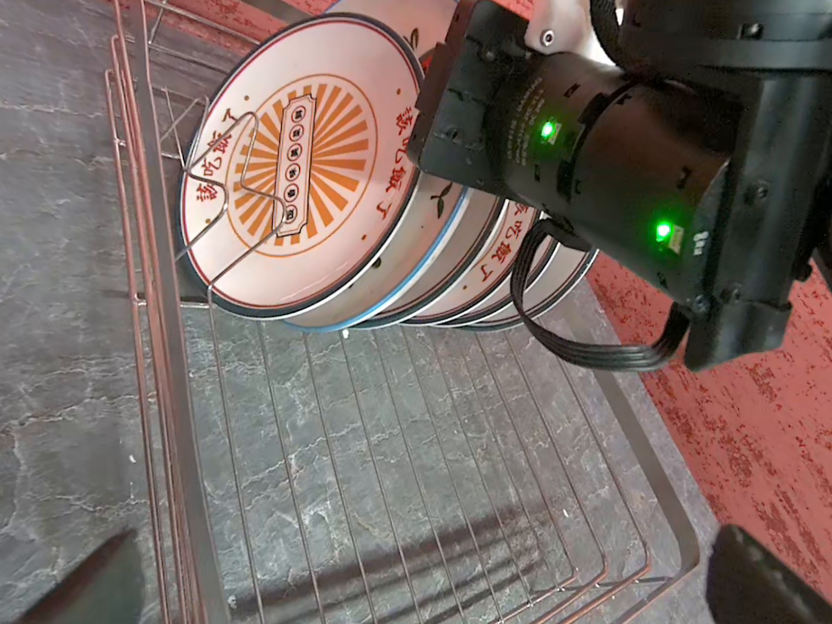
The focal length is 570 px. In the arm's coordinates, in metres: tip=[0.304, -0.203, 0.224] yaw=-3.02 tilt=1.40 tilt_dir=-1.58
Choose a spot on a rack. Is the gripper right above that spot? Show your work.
Rack: pixel (412, 479)
Going straight down, the gripper lands: below the image
Gap right in the image ~ 0.161 m
Gap up in the image ~ 0.164 m
Image right, in the arm's axes = (cos(yaw), sin(yaw)) = (cos(-3.02), sin(-3.02)) = (-0.993, -0.121)
Image up, in the arm's axes = (-sin(yaw), cos(yaw)) = (0.121, -0.993)
Move = gap right * image right + gap up * image up = 0.161 * (-0.993, -0.121) + 0.164 * (0.121, -0.993) = (-0.140, -0.182) m
Goal = tip + move = (0.304, -0.203) + (-0.140, -0.182) = (0.164, -0.385) m
Distance to move = sqrt((-0.140)**2 + (-0.182)**2) = 0.230 m
Lined up (within 0.02 m)? 0.230 >= 0.02, so no
